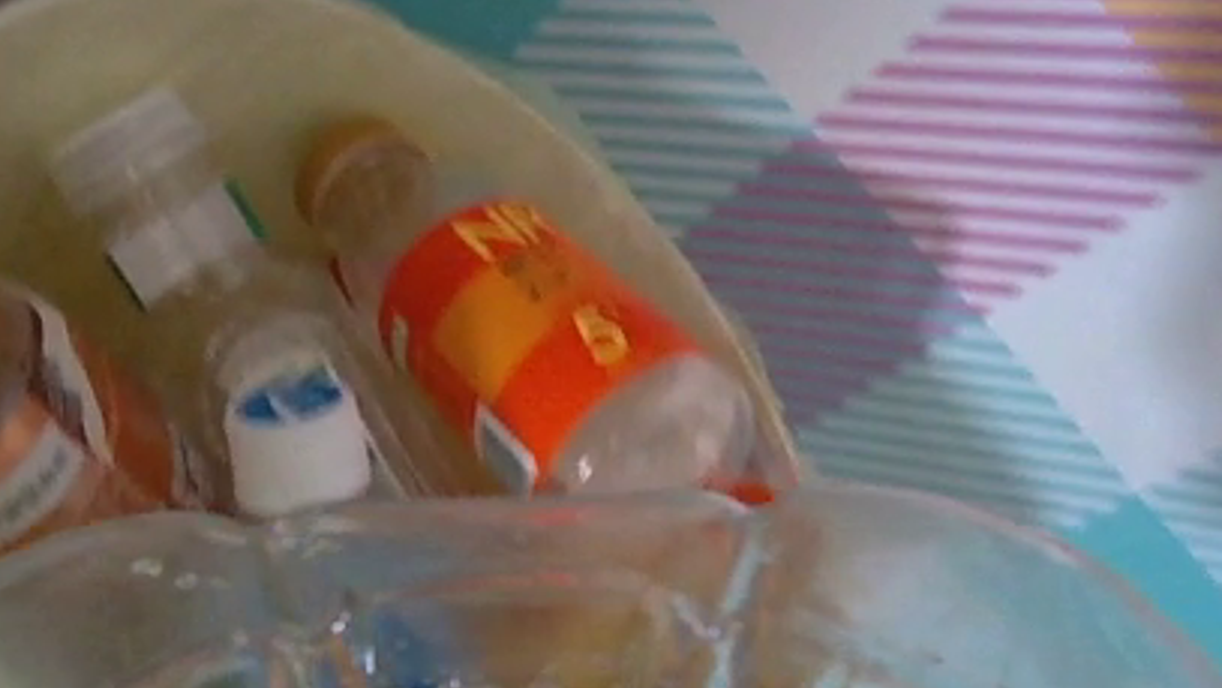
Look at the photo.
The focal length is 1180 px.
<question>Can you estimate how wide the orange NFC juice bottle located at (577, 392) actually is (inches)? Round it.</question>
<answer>2 in</answer>
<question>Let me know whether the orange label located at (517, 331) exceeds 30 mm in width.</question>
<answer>yes</answer>
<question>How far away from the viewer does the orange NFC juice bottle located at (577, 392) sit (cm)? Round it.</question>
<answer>27 cm</answer>
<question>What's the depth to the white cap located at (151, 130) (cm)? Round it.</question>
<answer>30 cm</answer>
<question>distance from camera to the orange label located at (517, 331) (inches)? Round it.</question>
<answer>11 in</answer>
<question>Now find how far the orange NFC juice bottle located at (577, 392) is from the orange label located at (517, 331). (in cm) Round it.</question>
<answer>2 cm</answer>
